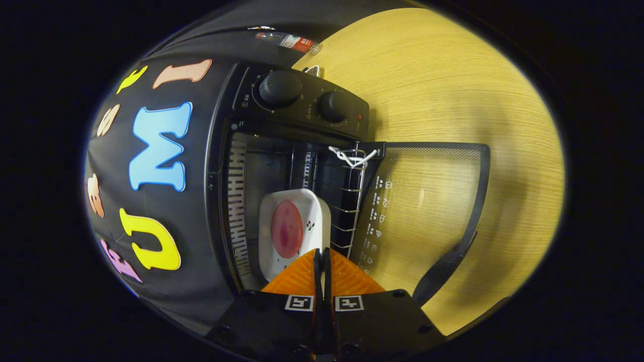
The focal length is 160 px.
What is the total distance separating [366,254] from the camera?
199mm

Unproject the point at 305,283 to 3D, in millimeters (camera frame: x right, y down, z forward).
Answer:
(-13, 72, 82)

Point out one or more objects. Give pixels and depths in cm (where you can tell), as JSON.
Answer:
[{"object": "wire rack", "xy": [348, 201]}, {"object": "plastic bottle", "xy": [289, 41]}, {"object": "white rectangular dish", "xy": [274, 208]}, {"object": "white tie", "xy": [351, 160]}, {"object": "black toaster oven", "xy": [302, 102], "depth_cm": 13.0}, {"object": "wooden table", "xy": [443, 75]}]

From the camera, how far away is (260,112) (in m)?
0.11

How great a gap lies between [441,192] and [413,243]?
0.07 metres

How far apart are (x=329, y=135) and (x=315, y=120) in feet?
0.08

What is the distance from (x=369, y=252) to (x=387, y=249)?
30 millimetres

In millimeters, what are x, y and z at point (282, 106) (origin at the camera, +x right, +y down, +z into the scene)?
(-38, -75, 120)

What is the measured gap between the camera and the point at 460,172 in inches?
4.81

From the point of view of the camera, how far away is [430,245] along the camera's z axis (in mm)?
136

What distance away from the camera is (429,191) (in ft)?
0.49

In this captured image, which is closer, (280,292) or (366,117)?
(280,292)

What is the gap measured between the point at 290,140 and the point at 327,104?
54 mm

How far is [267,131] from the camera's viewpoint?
0.13m

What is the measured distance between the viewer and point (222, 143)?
0.11 meters

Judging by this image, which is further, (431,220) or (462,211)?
(431,220)

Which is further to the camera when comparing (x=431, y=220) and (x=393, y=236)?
(x=393, y=236)

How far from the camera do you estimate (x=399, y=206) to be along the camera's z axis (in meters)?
0.17
